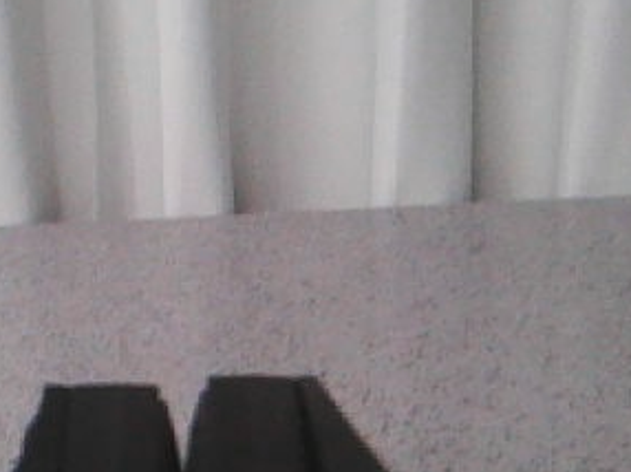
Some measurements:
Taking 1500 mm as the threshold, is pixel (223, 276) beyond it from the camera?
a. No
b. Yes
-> a.
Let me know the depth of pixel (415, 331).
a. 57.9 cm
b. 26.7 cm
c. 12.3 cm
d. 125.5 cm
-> a.
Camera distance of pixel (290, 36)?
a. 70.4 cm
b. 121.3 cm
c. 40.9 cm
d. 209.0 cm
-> a.
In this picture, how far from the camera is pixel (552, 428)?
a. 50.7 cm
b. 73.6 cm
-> a.
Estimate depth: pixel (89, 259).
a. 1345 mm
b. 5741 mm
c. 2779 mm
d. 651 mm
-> d.
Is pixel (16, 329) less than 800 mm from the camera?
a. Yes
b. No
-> a.
